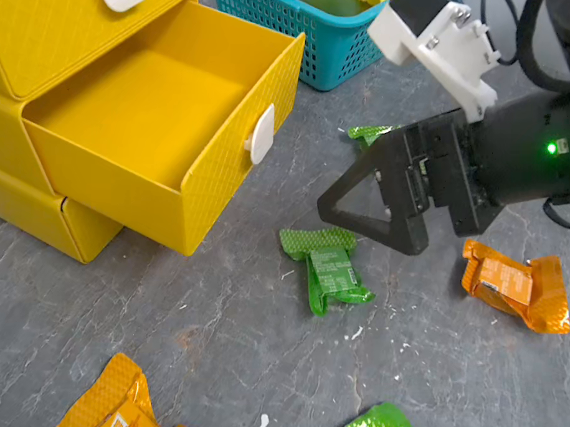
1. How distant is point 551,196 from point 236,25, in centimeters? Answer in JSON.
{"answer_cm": 26.1}
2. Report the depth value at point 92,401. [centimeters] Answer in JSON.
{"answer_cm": 27.5}
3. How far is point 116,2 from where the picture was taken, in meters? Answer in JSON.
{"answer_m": 0.262}
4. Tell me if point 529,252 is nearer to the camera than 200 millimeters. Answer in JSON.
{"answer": false}
